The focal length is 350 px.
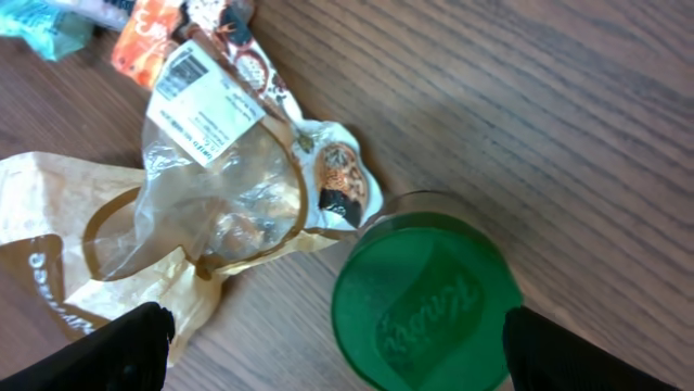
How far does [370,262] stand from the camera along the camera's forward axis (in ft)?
0.396

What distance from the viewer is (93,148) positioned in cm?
24.3

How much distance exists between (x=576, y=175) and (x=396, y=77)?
0.105 metres

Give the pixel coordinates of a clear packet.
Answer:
[218, 185]

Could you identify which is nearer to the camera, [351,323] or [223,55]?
[351,323]

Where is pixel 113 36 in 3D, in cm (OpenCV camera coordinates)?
(-15.1, -10.3, 22.7)

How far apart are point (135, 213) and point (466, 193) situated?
166mm

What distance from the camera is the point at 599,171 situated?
17.3cm

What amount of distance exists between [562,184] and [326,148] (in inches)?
4.77

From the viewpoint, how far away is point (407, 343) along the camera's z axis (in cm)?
12.0

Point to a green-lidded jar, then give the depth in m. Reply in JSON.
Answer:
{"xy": [425, 299], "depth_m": 0.117}

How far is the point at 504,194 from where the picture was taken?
18.5cm

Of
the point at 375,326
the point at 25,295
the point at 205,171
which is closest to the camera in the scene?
the point at 375,326

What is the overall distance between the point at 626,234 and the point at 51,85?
1.201 ft

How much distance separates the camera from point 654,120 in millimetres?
165

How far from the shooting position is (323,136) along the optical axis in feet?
0.576

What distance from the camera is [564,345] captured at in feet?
0.233

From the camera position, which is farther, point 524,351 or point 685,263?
point 685,263

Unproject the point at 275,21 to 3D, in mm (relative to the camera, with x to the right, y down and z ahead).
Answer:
(-39, -99, 201)
